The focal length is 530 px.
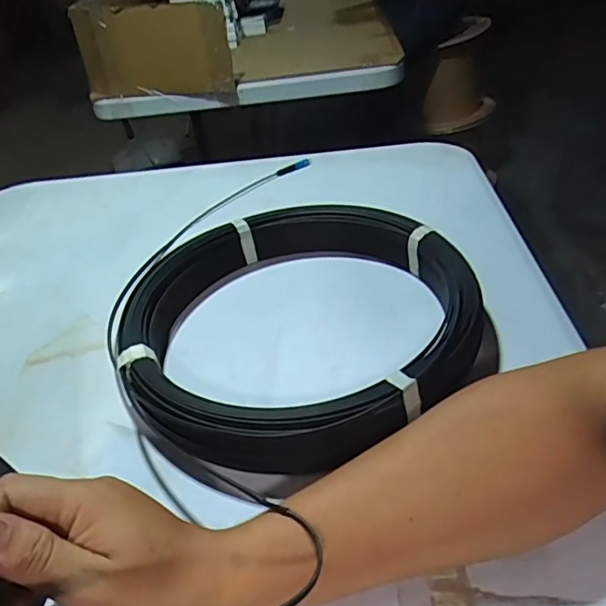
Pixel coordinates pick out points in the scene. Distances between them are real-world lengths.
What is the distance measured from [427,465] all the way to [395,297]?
24.6 cm

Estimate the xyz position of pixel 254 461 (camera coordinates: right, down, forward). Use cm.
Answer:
(-3.3, 10.8, 36.3)

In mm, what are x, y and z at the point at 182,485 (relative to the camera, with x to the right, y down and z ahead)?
(-83, 126, 369)

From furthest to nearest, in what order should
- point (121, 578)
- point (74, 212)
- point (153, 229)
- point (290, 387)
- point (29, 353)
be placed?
1. point (74, 212)
2. point (153, 229)
3. point (29, 353)
4. point (290, 387)
5. point (121, 578)

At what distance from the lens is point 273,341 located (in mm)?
476

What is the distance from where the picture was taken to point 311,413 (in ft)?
1.133

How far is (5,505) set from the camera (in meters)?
0.250

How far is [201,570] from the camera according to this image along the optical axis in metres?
0.257

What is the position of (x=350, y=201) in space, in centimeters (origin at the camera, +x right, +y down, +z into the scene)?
(6.7, -14.3, 74.6)

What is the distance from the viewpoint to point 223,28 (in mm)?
944

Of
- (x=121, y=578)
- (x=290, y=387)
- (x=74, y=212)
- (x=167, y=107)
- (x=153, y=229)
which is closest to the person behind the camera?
(x=121, y=578)

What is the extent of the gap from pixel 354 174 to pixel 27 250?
1.436 feet

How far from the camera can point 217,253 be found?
0.551 meters

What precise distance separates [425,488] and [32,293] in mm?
483

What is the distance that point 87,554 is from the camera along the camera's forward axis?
242 millimetres

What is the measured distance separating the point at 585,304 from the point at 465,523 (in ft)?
4.772

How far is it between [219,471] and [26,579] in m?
0.154

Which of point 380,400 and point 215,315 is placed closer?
point 380,400

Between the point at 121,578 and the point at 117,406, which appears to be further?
the point at 117,406

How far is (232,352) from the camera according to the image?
47.0cm

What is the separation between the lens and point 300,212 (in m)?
0.560

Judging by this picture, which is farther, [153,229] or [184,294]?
[153,229]

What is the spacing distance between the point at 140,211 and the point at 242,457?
1.450 ft
